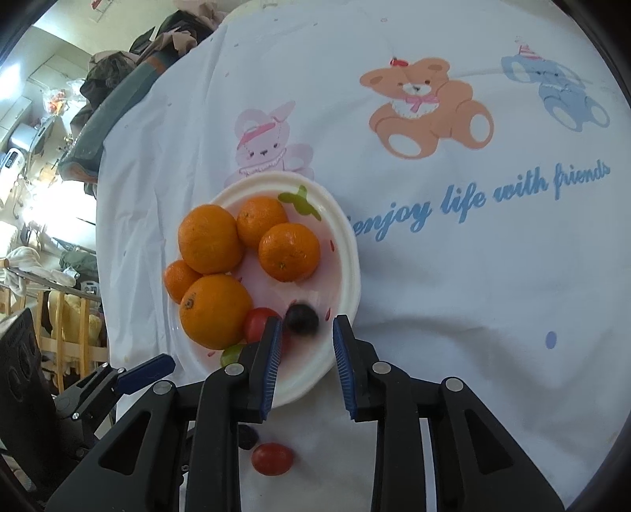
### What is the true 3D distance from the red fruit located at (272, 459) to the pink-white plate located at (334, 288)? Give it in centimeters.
~13.8 cm

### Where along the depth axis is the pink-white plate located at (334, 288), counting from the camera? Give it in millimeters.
~161 mm

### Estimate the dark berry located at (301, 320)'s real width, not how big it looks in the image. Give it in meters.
~0.023 m

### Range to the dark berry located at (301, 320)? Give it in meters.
~0.160 m

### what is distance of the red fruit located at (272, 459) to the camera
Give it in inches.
~5.3 in

